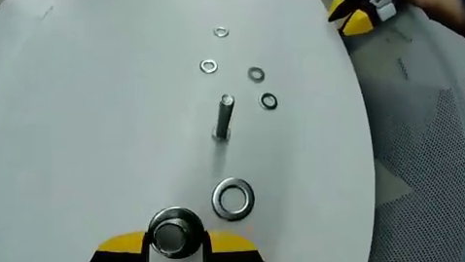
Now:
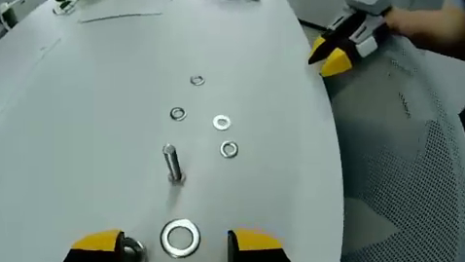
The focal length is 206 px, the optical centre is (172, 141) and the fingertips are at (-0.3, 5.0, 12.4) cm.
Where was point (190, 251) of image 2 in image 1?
[245, 212]
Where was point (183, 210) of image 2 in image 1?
[231, 170]
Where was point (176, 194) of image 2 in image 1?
[222, 152]
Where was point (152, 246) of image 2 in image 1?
[203, 212]
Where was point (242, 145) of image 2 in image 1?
[280, 96]
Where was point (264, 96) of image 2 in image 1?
[291, 49]
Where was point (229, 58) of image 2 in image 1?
[247, 11]
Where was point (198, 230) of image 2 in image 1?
[250, 189]
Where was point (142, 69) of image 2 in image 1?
[156, 24]
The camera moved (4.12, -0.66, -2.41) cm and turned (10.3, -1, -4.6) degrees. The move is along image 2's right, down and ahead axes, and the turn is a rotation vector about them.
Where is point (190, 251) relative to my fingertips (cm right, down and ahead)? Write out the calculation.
Match in image 1: (245, 212)
Lens distortion: too large to triangulate
Depth by eye ~ 16.7 cm
Right of the camera ~ 1.6 cm
Down from the camera ~ 9.9 cm
From the fingertips = (right, down, depth) - fingertips = (1.6, 9.9, 16.7) - (-0.3, 5.0, 12.4) = (1.9, 4.9, 4.3) cm
Between the fingers? no
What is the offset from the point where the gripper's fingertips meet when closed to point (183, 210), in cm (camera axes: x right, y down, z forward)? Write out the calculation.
Match in image 1: (231, 170)
Lens distortion: small
With the camera's turn undone = (231, 170) rotated by (-10.3, 1, 4.6) degrees = (234, 215)
Parallax in x = 234 - 183 = 51 px
Pixels from centre = 234 - 172 = 62 px
Depth = (focal length * move right - pixels from centre * move ahead) / parallax = (206 * 4.12 - 62 * (-2.41)) / 51 = (848.72 - (-149.42)) / 51 = 998.14 / 51 = 19.6 cm
Right of the camera ~ 1.1 cm
Down from the camera ~ 6.8 cm
From the fingertips = (right, down, depth) - fingertips = (1.1, 6.8, 19.6) - (-0.3, 5.0, 12.4) = (1.4, 1.8, 7.2) cm
Between the fingers? no
